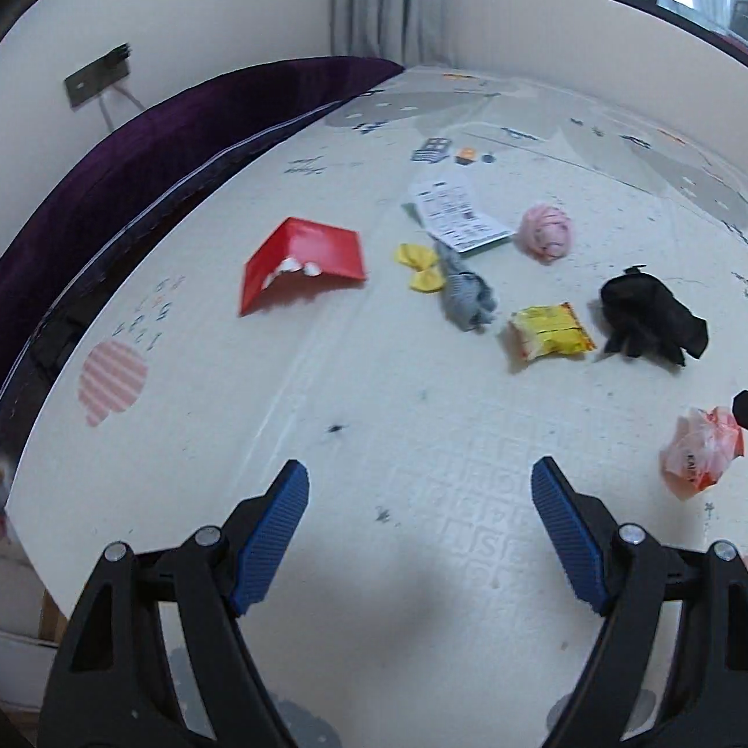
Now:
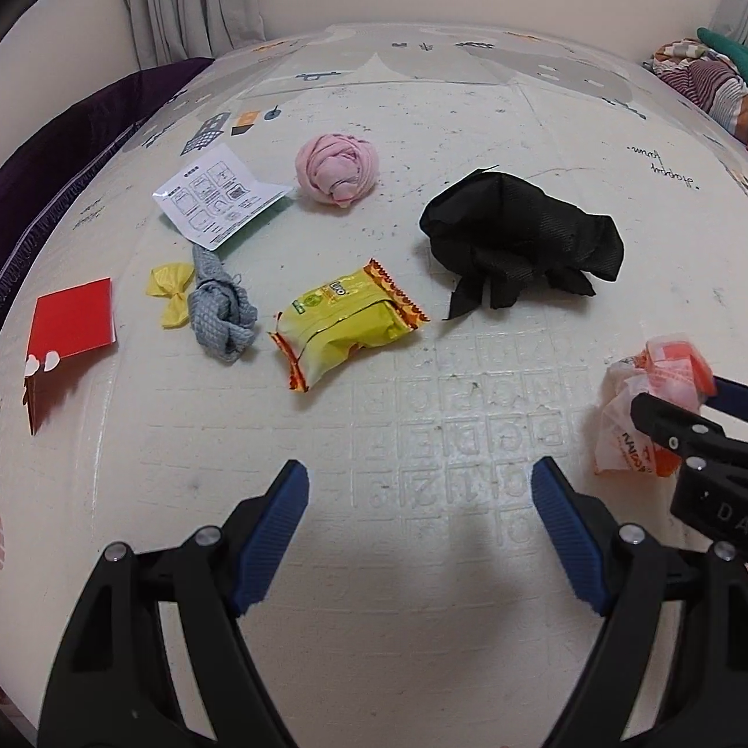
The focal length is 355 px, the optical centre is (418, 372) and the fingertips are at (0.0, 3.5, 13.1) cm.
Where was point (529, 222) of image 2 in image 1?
[661, 311]
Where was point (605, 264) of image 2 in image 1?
[695, 347]
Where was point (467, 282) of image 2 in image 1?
[618, 334]
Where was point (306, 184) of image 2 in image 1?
[528, 234]
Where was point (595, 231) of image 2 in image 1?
[695, 326]
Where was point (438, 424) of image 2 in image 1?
[587, 408]
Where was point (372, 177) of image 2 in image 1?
[570, 246]
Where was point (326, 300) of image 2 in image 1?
[543, 315]
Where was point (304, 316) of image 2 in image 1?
[531, 319]
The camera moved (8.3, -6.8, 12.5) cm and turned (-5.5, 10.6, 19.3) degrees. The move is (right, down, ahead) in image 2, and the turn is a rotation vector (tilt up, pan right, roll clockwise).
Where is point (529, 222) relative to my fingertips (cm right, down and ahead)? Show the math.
Same point in image 1: (661, 311)
Lens distortion: too large to triangulate
Depth by eye ≈ 18.0 cm
Right of the camera ≈ 6.2 cm
Down from the camera ≈ -8.4 cm
Offset = (right, down, depth) - fingertips = (6.2, -8.4, 18.0) - (0.0, 3.5, 13.1) = (6.2, -11.9, 4.9) cm
Between the fingers? no
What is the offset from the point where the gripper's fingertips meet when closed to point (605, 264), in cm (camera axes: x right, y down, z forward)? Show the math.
Same point in image 1: (695, 347)
Lens distortion: too large to triangulate
Depth by eye ≈ 18.3 cm
Right of the camera ≈ 11.1 cm
Down from the camera ≈ -6.5 cm
Offset = (right, down, depth) - fingertips = (11.1, -6.5, 18.3) - (0.0, 3.5, 13.1) = (11.1, -10.0, 5.2) cm
Between the fingers? no
